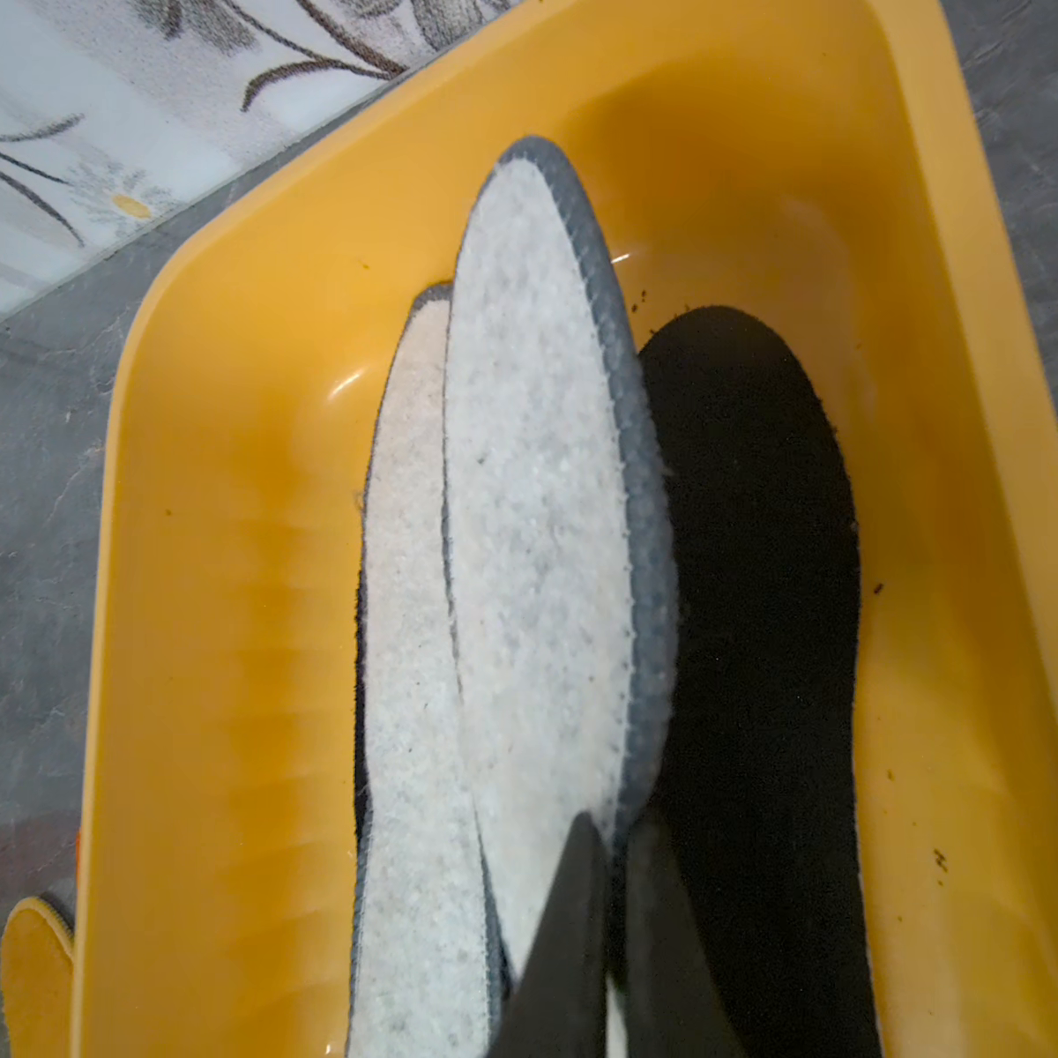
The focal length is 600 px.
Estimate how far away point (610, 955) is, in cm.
8.0
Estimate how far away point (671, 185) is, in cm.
16.3
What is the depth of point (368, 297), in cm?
20.6
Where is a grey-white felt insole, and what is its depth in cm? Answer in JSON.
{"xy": [563, 589], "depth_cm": 10.0}
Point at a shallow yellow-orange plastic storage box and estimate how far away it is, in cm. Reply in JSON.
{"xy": [763, 130], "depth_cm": 14.4}
